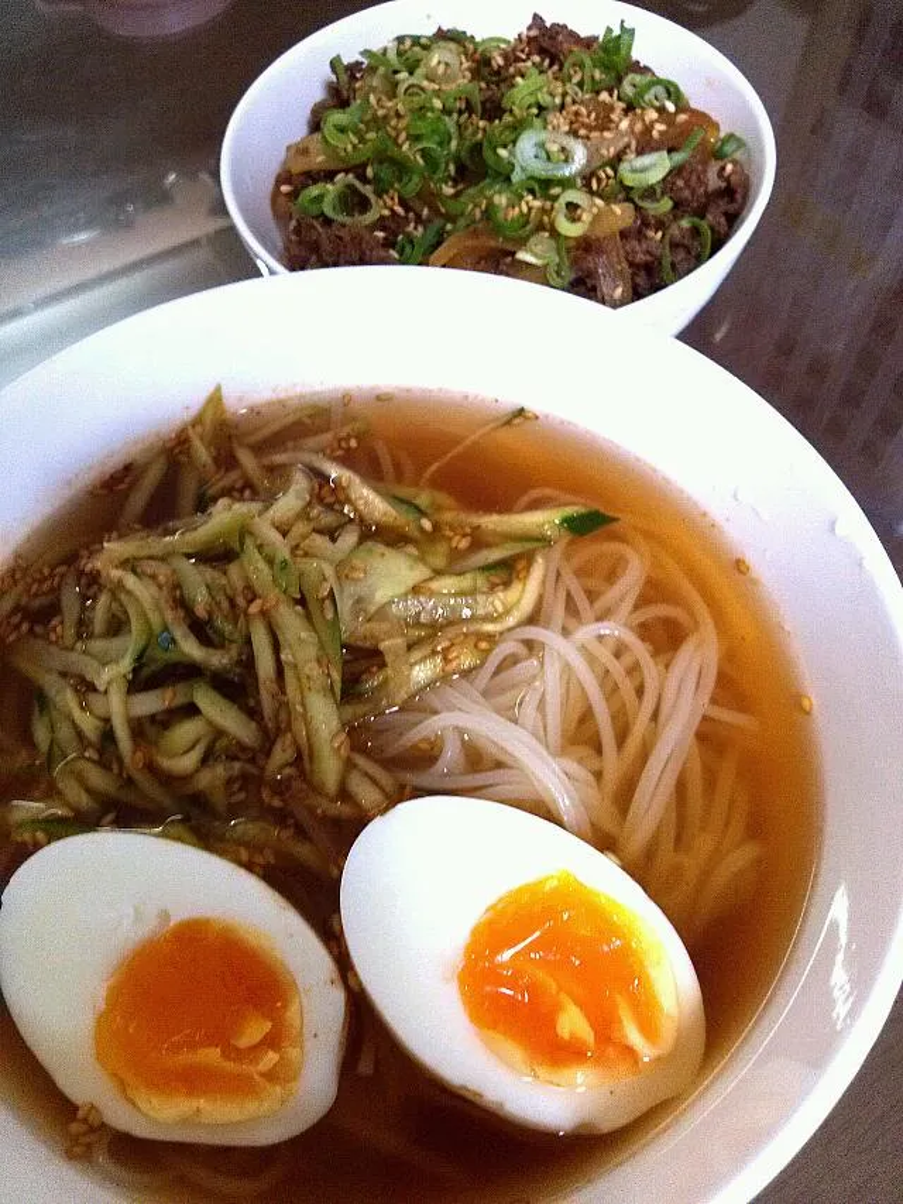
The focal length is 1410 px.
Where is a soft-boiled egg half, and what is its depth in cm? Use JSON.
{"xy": [519, 964], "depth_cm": 19.2}
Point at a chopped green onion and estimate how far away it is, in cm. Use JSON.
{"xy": [548, 155], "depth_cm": 25.8}
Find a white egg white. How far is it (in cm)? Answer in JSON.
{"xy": [435, 926], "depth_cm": 19.6}
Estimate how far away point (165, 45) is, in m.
0.34
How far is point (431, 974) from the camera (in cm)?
19.3
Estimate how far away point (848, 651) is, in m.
0.20
